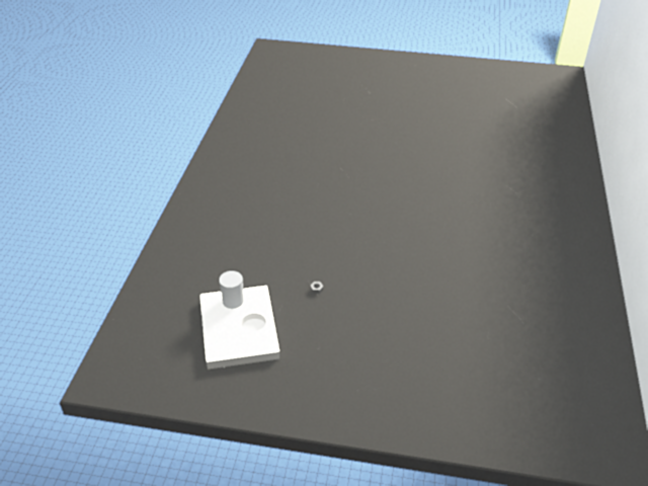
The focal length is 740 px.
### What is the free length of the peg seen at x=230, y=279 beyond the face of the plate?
roughly 0.04m

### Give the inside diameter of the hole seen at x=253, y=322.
roughly 0.04m

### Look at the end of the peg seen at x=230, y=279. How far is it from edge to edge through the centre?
roughly 0.03m

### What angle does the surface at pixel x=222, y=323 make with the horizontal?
roughly 0°

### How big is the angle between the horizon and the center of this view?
roughly 41°

